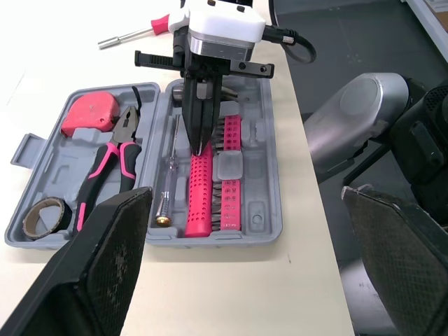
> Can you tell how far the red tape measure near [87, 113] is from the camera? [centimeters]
31.4 cm
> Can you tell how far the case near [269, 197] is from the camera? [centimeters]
23.2 cm
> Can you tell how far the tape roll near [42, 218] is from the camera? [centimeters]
25.3 cm
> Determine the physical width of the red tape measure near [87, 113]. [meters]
0.062 m
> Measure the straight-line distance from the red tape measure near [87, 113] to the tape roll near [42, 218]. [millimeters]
126 mm
